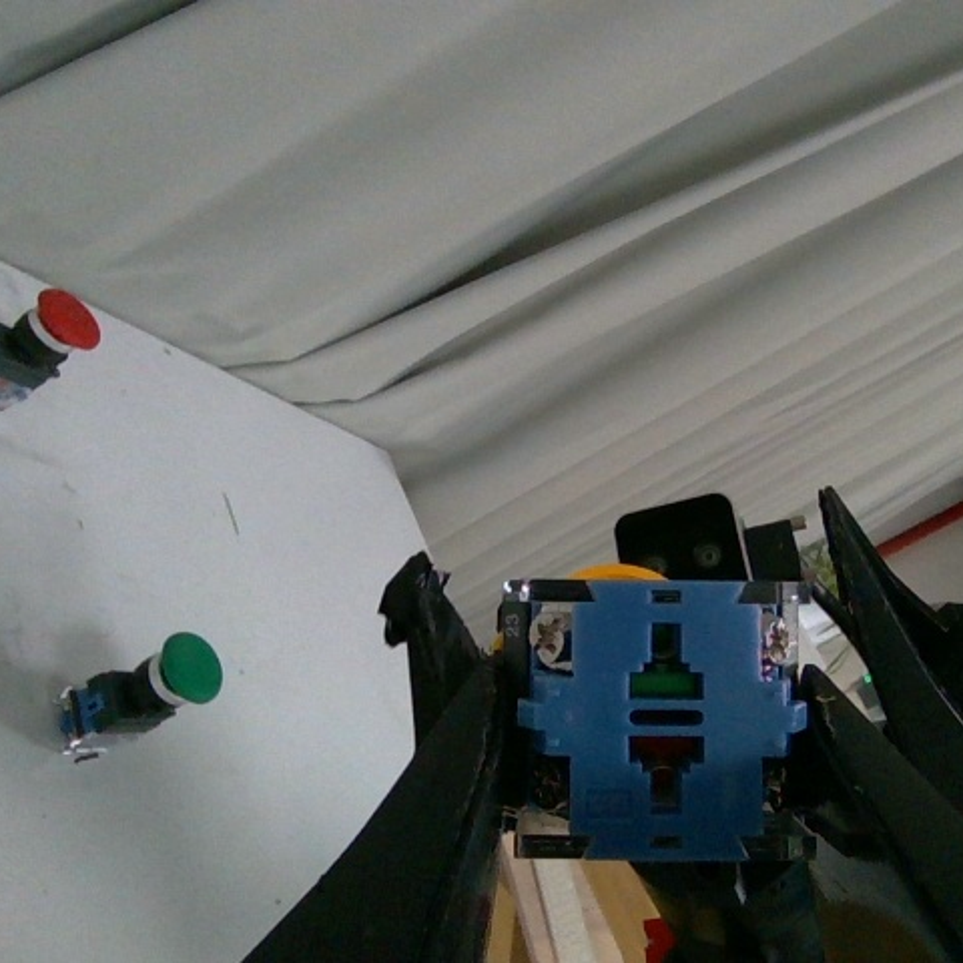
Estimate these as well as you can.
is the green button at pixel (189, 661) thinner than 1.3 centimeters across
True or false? False
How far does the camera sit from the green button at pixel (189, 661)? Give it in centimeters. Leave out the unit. 39.4
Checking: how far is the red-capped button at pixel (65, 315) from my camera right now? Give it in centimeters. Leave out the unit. 43.9
